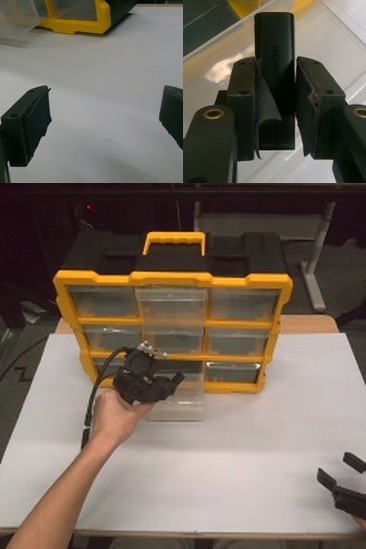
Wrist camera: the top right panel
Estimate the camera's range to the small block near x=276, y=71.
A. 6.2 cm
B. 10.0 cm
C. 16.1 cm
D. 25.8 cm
B. 10.0 cm
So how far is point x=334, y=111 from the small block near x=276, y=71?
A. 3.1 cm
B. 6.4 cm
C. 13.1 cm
A. 3.1 cm
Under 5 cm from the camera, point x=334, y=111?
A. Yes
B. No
B. No
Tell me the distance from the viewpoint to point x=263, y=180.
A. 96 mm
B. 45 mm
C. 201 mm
C. 201 mm
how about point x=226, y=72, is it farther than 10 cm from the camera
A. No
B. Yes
B. Yes
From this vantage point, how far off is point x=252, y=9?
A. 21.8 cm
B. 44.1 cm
A. 21.8 cm
